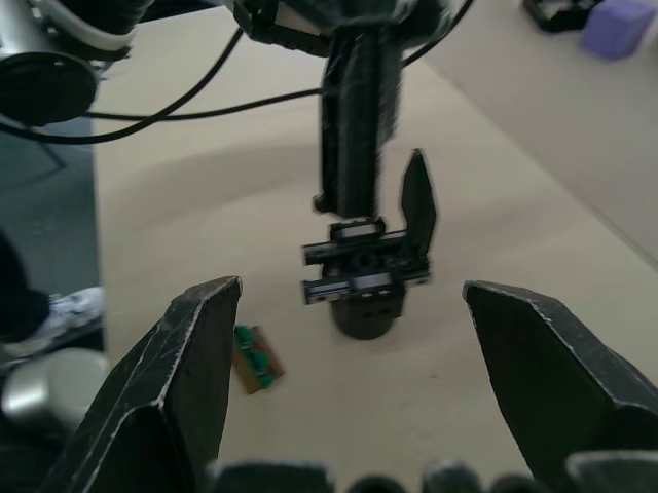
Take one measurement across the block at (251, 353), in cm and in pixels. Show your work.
Real size: about 4.6 cm
Opposite edges: (238, 325), (268, 388)
Apparent size = sqrt((268 - 238)^2 + (388 - 325)^2) = 70 px
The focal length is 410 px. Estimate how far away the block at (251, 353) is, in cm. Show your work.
Distance from the camera = focal length * real size / apparent size = 410 * 4.6 / 70 = 26.9 cm
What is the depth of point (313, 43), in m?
0.186
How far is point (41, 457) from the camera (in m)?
0.348
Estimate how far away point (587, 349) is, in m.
0.065
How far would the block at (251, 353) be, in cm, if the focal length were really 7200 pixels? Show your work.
Distance from the camera = focal length * real size / apparent size = 7200 * 4.6 / 70 = 473.1 cm
